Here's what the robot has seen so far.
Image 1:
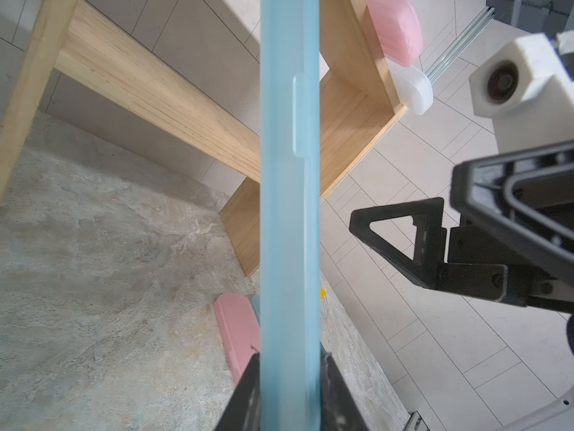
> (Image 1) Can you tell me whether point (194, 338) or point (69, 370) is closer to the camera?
Point (69, 370)
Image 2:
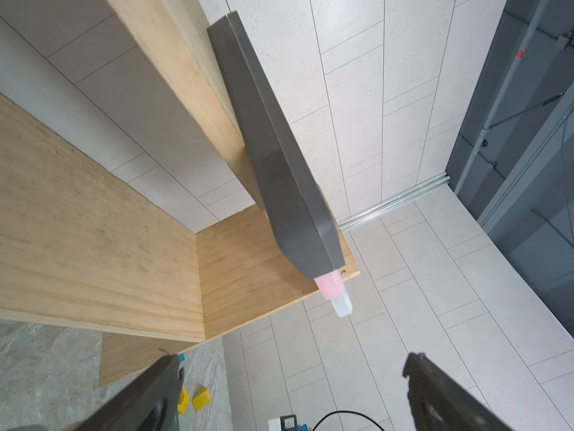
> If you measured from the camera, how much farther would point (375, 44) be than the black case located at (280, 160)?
32.6 cm
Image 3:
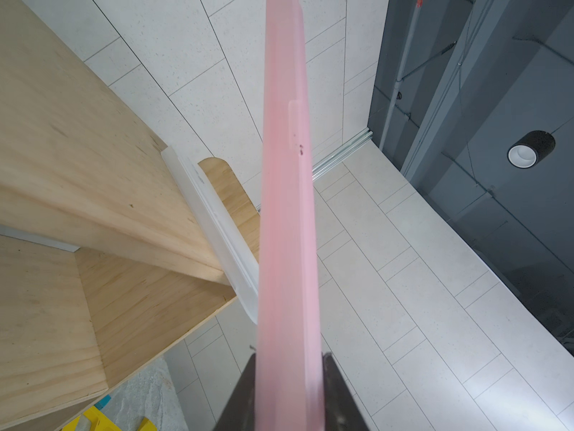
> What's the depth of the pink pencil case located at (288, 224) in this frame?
8.8 cm
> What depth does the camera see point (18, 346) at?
25.7 cm
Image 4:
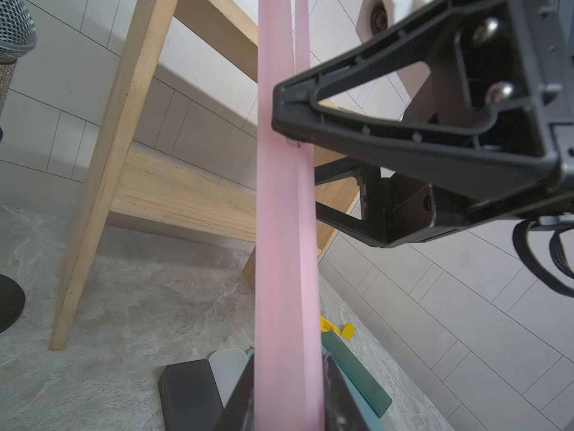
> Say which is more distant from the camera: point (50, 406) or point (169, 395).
Point (169, 395)
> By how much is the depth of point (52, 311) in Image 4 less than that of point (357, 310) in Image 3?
37.5 cm
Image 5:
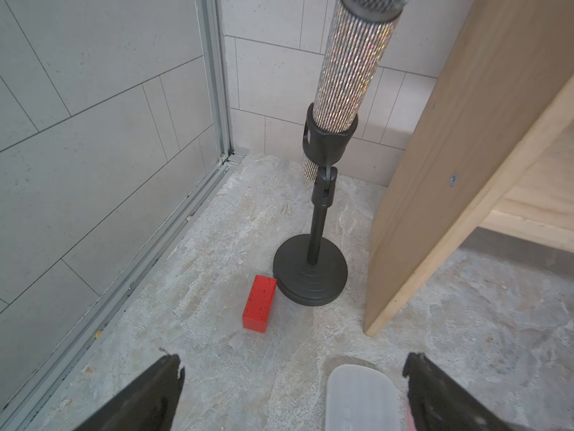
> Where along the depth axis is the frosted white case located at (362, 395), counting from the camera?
25.2 cm
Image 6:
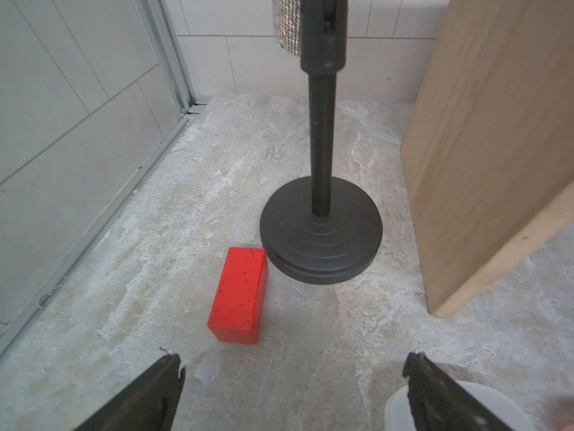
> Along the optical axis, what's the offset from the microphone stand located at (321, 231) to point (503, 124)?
-8.4 cm
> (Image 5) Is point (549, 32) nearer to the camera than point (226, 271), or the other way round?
Point (549, 32)
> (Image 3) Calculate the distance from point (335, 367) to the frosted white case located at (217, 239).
18.1 cm
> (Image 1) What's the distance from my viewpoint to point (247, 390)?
7.0 cm
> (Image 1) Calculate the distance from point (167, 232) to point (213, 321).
17.1 cm
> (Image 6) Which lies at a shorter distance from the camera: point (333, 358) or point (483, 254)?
Point (483, 254)
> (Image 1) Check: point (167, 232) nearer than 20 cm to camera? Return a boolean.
False
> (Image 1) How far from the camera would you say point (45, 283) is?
26.1 cm
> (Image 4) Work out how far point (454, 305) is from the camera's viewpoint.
69.9 cm
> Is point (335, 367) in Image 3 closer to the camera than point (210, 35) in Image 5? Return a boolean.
True
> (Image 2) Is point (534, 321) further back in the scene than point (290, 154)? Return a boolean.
True
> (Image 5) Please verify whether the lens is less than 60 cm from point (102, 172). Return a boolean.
True
